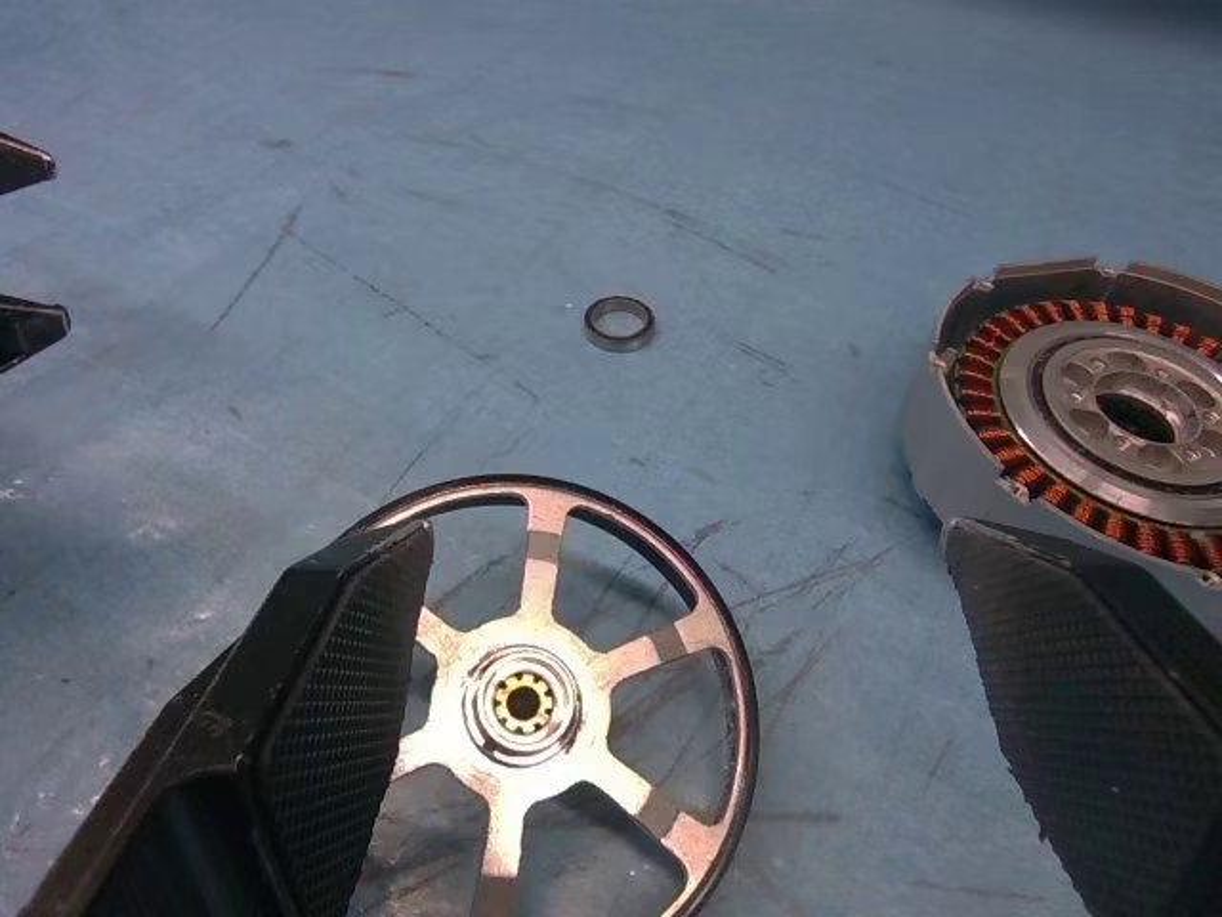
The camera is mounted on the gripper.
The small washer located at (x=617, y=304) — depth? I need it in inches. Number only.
9.1
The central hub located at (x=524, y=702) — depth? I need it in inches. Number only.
5.3
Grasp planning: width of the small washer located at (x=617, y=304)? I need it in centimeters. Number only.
2.1
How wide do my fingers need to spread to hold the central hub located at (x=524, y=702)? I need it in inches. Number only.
0.8
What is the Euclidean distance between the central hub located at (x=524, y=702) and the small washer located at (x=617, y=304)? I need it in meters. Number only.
0.134
